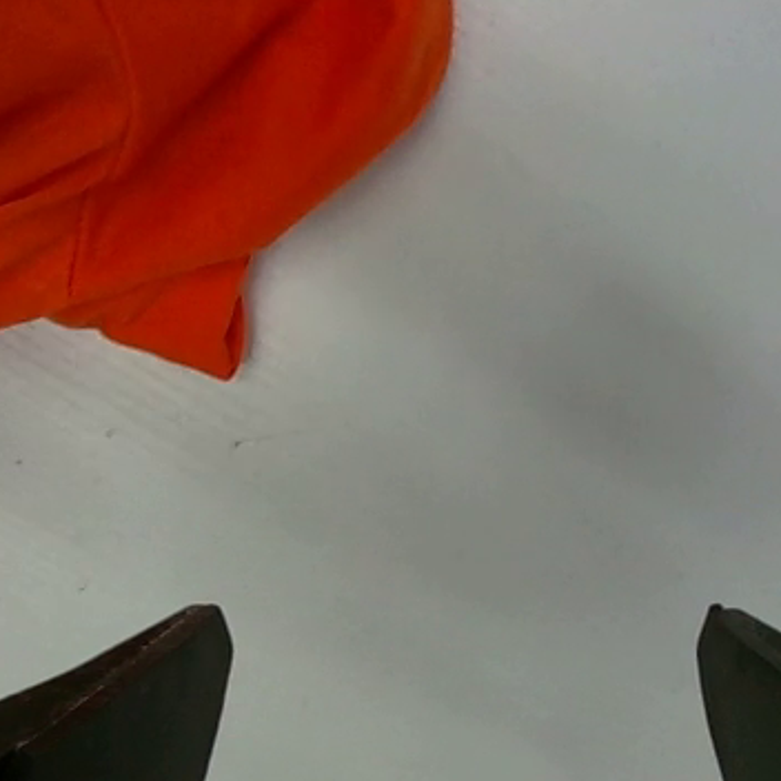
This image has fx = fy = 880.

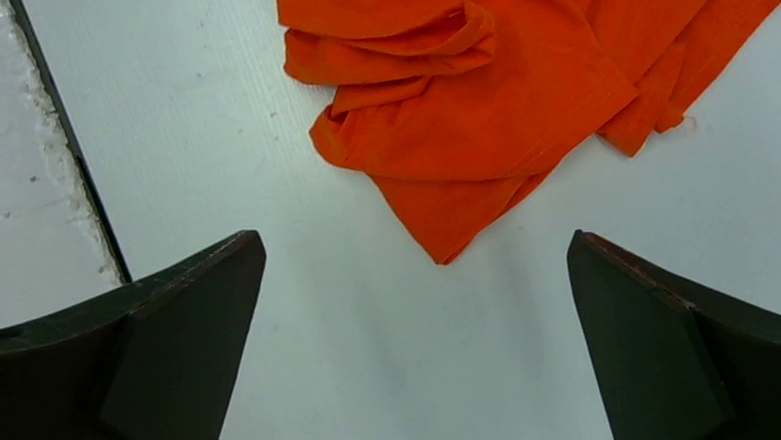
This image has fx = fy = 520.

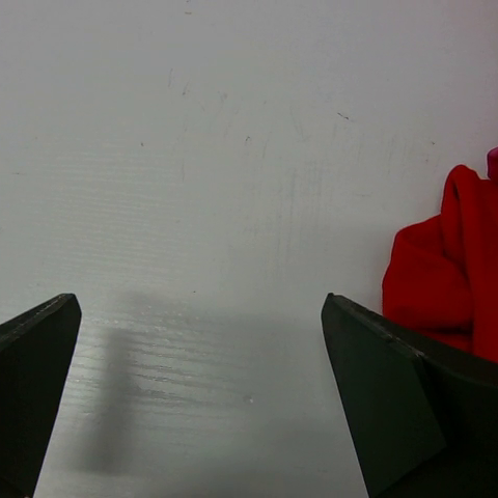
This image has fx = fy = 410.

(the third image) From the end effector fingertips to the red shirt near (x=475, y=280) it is 11 cm.
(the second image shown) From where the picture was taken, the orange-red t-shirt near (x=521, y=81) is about 30 cm away.
